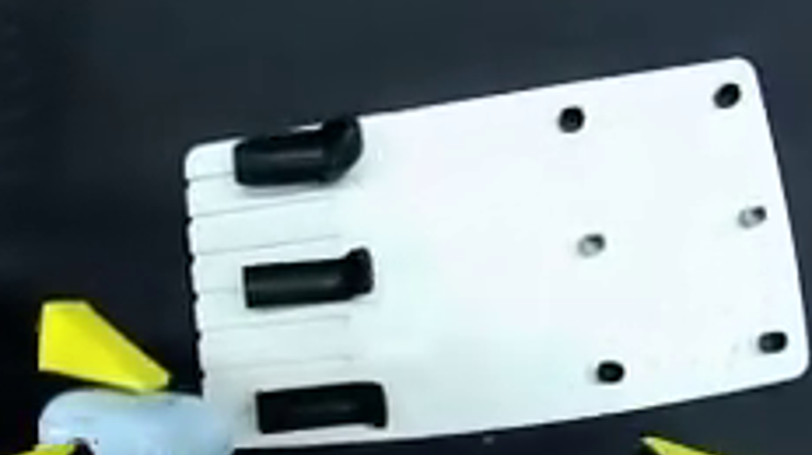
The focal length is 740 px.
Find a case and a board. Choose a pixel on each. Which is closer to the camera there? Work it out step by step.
Case: at (145, 435), depth ≈ 18.3 cm
Board: at (537, 239), depth ≈ 34.2 cm
Compare the depths: 18.3 < 34.2
Closer: case
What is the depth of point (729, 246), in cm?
32.4
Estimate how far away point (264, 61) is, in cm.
39.1
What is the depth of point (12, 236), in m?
0.404
